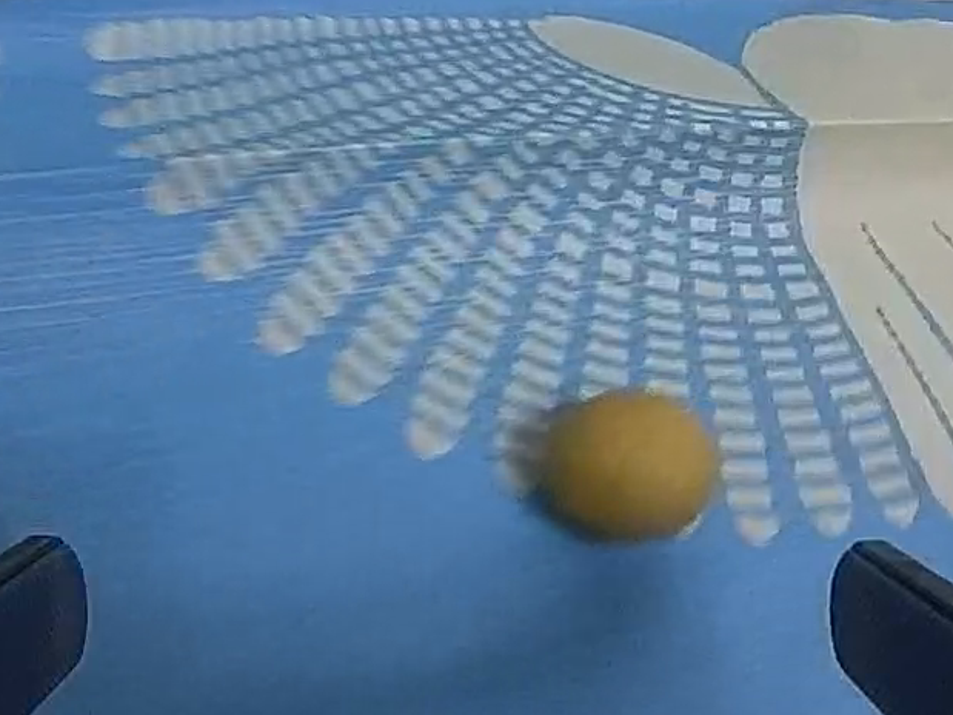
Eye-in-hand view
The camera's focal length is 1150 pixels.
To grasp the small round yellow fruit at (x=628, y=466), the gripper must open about 3 centimetres.
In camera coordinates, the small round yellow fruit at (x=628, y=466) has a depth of 19 centimetres.
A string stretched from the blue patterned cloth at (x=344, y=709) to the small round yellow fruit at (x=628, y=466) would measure 6 centimetres.
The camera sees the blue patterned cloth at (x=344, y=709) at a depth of 17 centimetres.
